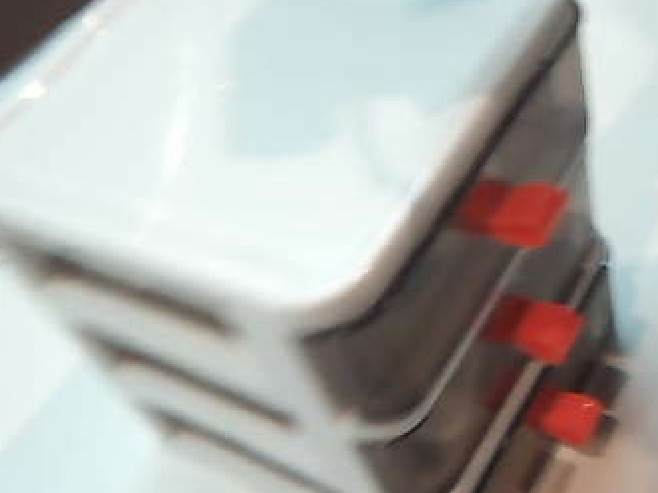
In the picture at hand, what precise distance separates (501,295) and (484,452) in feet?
0.168

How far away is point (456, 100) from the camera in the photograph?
225mm

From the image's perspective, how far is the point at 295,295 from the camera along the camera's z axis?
20.1cm

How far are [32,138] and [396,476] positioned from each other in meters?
0.150

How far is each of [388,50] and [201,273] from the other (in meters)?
0.081

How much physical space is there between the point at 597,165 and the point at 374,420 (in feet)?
0.745

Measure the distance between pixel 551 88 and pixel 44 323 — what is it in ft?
1.014

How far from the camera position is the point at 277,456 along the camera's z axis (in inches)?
11.60

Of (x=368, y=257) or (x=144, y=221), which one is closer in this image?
(x=368, y=257)

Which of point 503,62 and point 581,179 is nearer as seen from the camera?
point 503,62

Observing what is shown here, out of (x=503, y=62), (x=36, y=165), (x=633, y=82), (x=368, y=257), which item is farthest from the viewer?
(x=633, y=82)

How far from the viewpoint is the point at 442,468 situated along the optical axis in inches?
10.26

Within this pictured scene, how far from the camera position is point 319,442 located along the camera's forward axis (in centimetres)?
25.2

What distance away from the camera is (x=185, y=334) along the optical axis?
10.19 inches

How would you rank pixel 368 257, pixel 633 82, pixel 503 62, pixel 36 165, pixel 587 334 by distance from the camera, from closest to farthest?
pixel 368 257 < pixel 503 62 < pixel 36 165 < pixel 587 334 < pixel 633 82

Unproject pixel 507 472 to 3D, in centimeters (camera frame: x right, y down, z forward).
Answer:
(5.7, 7.3, 28.8)

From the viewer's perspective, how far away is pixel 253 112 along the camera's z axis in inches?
9.78

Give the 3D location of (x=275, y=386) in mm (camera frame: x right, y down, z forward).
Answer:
(-14, 37, 239)

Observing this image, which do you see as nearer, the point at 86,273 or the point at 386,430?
the point at 386,430

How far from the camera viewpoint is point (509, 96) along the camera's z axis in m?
0.232

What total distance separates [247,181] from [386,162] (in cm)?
3.7

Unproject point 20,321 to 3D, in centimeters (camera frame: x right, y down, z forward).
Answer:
(-16.3, 3.9, 47.2)

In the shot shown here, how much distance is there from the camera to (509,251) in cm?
25.6
